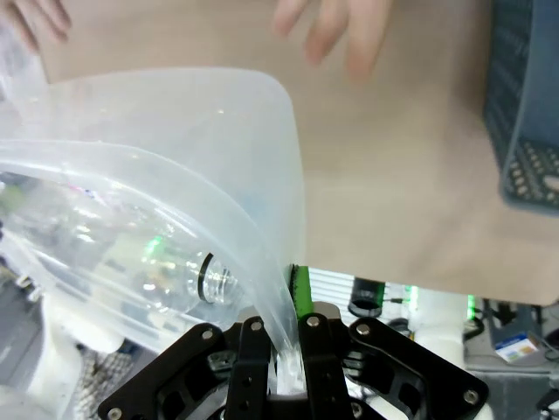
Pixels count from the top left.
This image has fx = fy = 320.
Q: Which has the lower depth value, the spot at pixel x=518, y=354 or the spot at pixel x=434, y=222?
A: spot at pixel x=434, y=222
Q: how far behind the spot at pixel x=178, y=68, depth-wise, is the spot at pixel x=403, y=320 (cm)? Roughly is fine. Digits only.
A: 43
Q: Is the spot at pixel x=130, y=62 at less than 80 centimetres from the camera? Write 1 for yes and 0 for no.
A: 1
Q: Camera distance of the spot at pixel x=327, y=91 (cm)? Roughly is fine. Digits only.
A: 34
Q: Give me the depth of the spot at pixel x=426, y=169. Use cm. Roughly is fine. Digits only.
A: 36
